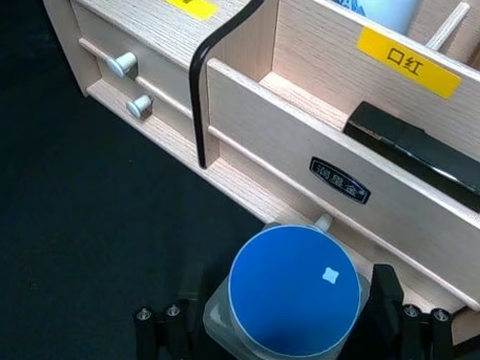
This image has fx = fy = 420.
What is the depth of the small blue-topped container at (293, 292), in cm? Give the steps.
Actual span ≈ 5.3 cm
Edge pixels: (231, 266), (348, 336)
Span in the image = √((348 - 231)² + (336 - 266)²) = 136 px
Depth = focal length × actual span / span in the image = 420 × 5.3 / 136 = 16.4 cm
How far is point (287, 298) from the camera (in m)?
0.16
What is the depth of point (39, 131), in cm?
26.8
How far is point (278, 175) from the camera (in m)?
0.21
